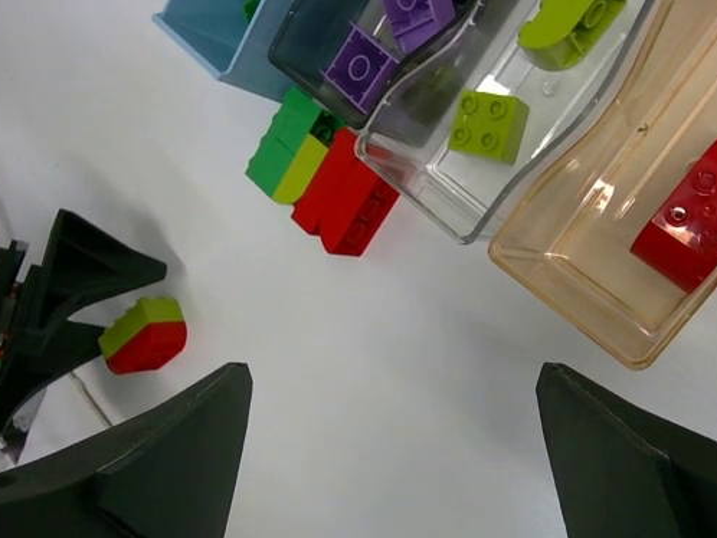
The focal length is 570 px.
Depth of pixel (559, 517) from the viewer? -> Roughly 0.279 meters from the viewpoint.
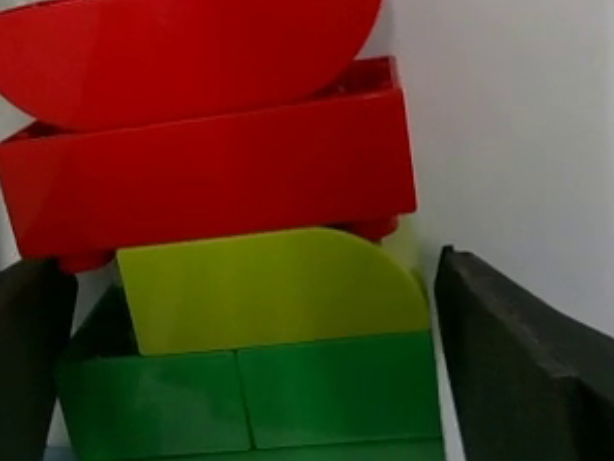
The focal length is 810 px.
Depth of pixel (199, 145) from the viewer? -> Roughly 0.117 meters from the viewpoint.
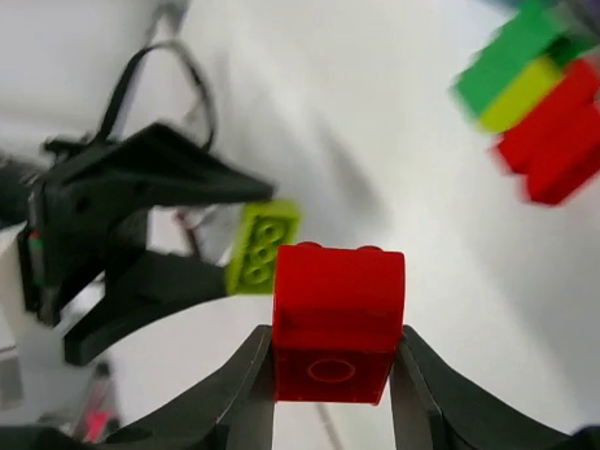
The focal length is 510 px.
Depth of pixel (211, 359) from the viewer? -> Roughly 0.580 meters from the viewpoint.
